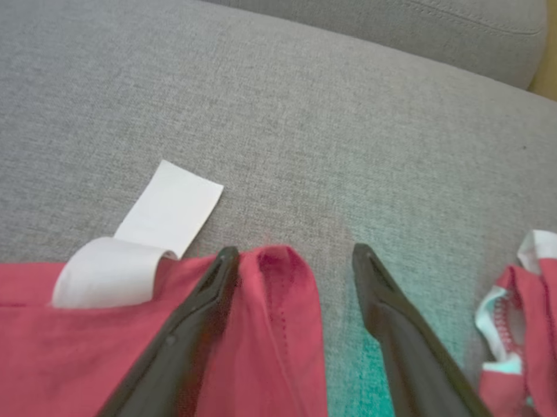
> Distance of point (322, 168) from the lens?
12.3 centimeters
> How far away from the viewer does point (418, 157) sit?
13.4 centimeters
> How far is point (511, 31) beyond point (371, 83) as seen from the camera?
12.1 centimeters
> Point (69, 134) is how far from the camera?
11.6 centimeters
